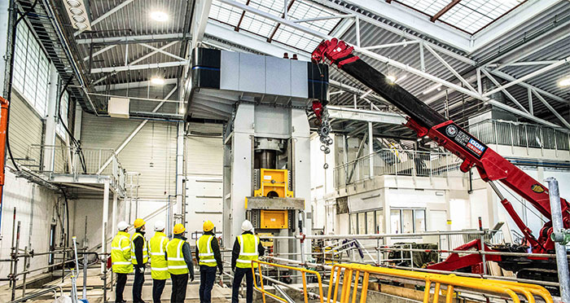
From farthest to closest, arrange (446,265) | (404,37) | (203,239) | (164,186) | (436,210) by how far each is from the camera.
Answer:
(164,186), (436,210), (404,37), (446,265), (203,239)

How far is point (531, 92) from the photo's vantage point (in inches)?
797

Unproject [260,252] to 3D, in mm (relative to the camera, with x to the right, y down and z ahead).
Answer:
(-461, 1928, 8320)

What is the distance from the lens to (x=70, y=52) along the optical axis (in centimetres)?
1507

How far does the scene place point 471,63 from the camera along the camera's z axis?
18266 millimetres

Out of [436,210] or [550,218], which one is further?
[436,210]

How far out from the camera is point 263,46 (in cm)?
1953

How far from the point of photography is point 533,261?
909 cm

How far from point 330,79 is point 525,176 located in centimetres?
1286

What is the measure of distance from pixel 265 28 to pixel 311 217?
972 cm

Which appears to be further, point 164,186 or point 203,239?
point 164,186

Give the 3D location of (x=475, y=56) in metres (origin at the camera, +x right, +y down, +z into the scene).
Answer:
(7.86, -3.92, 17.94)

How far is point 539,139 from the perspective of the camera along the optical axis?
2100 cm

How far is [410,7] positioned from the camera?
51.9 feet

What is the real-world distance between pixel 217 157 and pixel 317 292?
55.8ft

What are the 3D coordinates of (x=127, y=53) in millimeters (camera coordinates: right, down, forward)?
(-7529, -4688, 20734)

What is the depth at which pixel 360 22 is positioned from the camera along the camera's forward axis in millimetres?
16594

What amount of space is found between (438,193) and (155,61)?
54.4 ft

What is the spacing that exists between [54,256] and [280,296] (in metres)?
14.6

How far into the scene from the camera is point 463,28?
16703 mm

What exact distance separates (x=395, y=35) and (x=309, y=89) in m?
6.49

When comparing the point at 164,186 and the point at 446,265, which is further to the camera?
the point at 164,186

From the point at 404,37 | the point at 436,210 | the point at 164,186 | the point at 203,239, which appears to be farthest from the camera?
the point at 164,186
